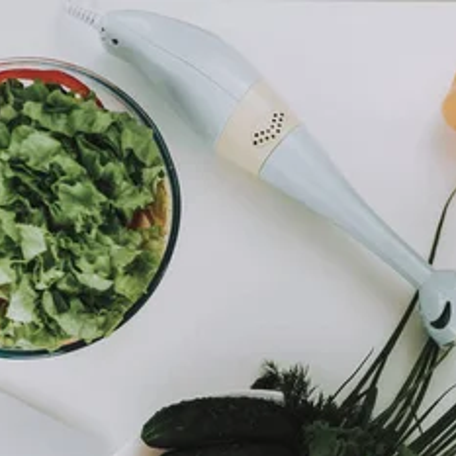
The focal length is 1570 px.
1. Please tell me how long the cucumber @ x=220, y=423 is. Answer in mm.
104 mm
